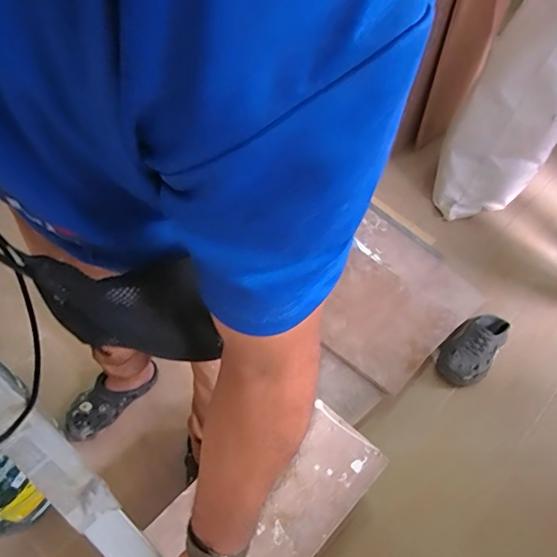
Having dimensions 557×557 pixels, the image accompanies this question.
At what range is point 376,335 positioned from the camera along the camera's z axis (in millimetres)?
1246

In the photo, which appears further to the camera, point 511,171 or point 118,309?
point 511,171

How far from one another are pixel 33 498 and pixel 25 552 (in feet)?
0.627

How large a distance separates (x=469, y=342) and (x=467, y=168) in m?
0.644

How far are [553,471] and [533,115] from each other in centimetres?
99.7

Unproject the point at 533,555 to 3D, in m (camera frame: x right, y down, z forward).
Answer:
(0.589, 0.641, 1.056)

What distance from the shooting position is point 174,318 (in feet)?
1.264

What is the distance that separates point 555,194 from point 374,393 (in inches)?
50.74

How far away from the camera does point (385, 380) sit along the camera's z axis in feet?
3.889

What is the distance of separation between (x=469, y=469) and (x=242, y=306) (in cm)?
118.1

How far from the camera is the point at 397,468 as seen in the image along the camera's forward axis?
1.176 meters

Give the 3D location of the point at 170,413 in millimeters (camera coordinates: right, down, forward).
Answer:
(-266, 338, 1169)

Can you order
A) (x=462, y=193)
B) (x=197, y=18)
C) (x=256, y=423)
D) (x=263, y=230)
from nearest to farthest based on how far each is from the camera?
(x=197, y=18), (x=263, y=230), (x=256, y=423), (x=462, y=193)

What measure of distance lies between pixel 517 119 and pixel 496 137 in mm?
83

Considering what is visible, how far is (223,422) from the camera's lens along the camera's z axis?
0.359 m

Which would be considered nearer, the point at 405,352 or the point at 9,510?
the point at 9,510

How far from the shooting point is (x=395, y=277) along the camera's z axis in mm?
1377

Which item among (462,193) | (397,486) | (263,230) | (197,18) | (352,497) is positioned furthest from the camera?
(462,193)

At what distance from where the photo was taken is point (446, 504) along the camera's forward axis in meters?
1.131

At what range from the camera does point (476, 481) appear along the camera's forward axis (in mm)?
1173

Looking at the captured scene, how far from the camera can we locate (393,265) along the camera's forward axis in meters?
1.472

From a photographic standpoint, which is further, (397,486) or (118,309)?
(397,486)

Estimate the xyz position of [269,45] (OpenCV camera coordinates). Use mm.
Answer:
(-2, -59, 128)
